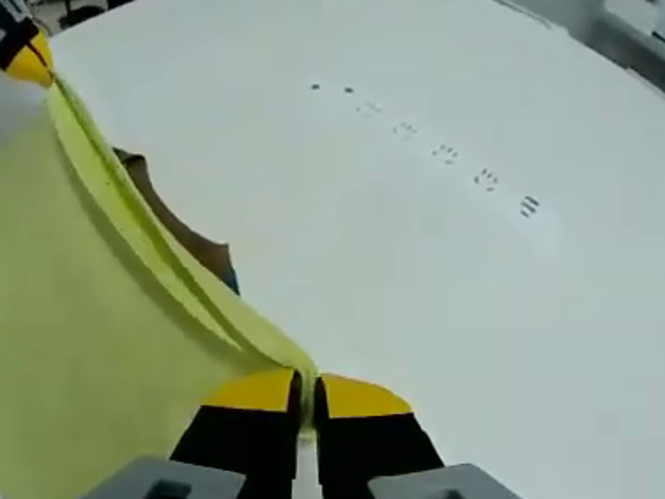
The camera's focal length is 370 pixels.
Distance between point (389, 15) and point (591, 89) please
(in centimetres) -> Straight-line distance, point (389, 15) to point (591, 89): 33.9 centimetres.
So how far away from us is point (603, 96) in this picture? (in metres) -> In this image, the depth of point (603, 96) is roughly 0.429 metres.
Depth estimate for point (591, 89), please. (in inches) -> The distance from the camera to point (591, 89) is 17.1 inches.
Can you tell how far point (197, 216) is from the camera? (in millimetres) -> Point (197, 216) sits 243 millimetres from the camera.
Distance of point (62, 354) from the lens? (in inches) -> The range from the camera to point (62, 354) is 7.0 inches.
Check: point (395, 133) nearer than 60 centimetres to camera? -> Yes.
